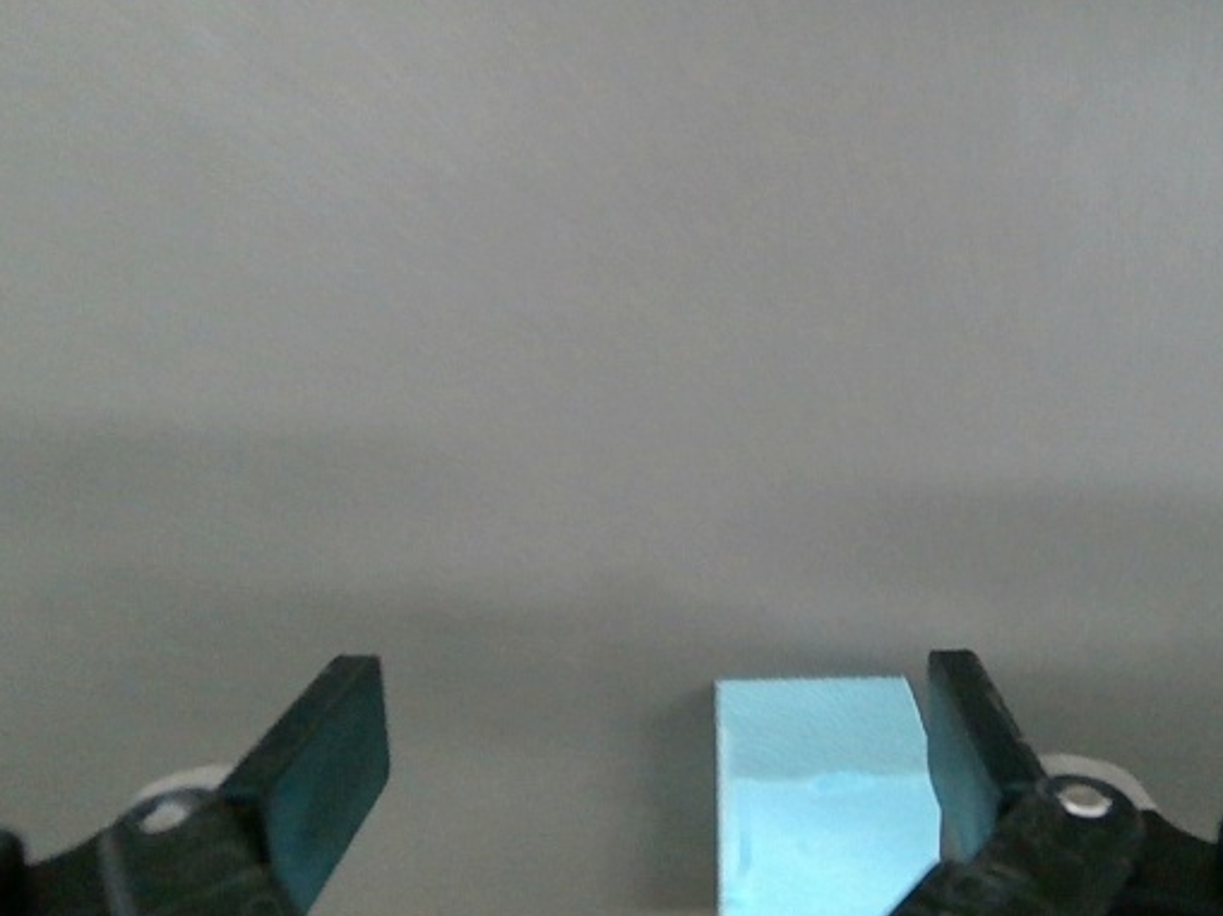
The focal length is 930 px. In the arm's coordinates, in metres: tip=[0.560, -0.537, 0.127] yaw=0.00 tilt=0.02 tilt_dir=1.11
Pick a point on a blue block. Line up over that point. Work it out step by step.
Blue block: pixel (822, 799)
Spot straight below the gripper: (682, 532)
Offset right in the image ~ 0.039 m
Offset up in the image ~ -0.063 m
Image right, in the arm's axes = (cos(yaw), sin(yaw)) = (cos(0.00), sin(0.00)) = (1.000, 0.000)
Image up, in the arm's axes = (-sin(yaw), cos(yaw)) = (0.000, 1.000)
Move = offset right * image right + offset up * image up = 0.039 * (1.000, 0.000) + (-0.063) * (0.000, 1.000) = (0.039, -0.063) m
Target = tip + move = (0.560, -0.537) + (0.039, -0.063) = (0.599, -0.600) m
Length of the move = sqrt(0.039**2 + (-0.063)**2) = 0.074 m
Lined up before the move (within 0.02 m)? 0.074 >= 0.02, so no
